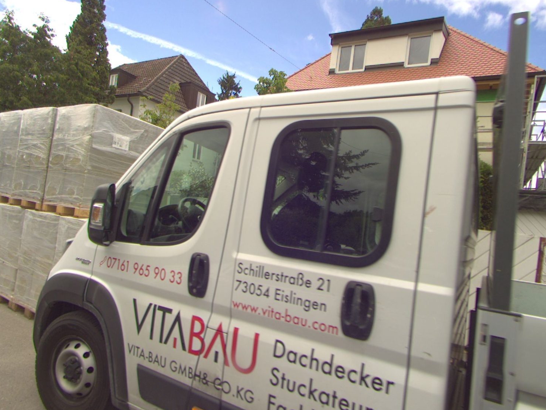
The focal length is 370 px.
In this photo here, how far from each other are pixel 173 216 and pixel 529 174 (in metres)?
2.16

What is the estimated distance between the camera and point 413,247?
1.43 meters

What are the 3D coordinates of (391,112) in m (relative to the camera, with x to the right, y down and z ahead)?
(0.47, -0.35, 1.48)

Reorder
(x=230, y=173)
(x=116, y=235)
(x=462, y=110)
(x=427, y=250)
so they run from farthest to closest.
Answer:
(x=116, y=235) > (x=230, y=173) > (x=462, y=110) > (x=427, y=250)

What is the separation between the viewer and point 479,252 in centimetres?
145

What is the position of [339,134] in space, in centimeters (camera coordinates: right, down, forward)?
(30, -31, 170)

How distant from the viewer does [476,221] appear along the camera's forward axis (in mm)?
1369

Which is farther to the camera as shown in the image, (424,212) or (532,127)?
(532,127)

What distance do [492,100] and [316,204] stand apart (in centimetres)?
97

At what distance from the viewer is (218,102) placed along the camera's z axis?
6.72 ft

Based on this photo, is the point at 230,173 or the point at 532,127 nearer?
the point at 532,127

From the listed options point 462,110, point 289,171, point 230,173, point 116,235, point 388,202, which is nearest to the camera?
point 462,110

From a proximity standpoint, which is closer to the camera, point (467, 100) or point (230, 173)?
point (467, 100)

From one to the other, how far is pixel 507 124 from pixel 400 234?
682mm

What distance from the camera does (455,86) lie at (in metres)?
1.47

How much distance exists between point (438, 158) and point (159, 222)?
5.30 feet

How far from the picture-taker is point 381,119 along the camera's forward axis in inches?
60.2

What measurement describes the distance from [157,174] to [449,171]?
1635mm

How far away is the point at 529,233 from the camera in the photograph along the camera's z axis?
1268mm

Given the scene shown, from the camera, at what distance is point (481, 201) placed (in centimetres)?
140

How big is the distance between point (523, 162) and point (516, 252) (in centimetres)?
32

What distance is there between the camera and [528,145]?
3.97 ft

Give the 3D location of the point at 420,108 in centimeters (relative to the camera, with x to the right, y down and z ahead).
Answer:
(57, -36, 144)
